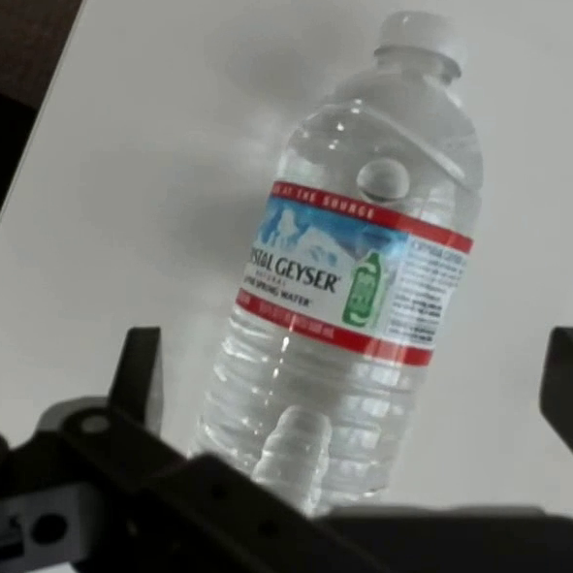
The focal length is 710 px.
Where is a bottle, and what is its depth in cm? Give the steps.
Pixel: (359, 254)
Edge pixels: (260, 226), (452, 291)
Span in the image = √((452 − 260)² + (291 − 226)²) = 203 px
Physical span ≈ 6.1 cm
Depth = focal length × physical span / span in the image = 710 × 6.1 / 203 = 21.3 cm
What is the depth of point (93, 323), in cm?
27.4
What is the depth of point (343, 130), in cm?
20.9
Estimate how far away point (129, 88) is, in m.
0.27
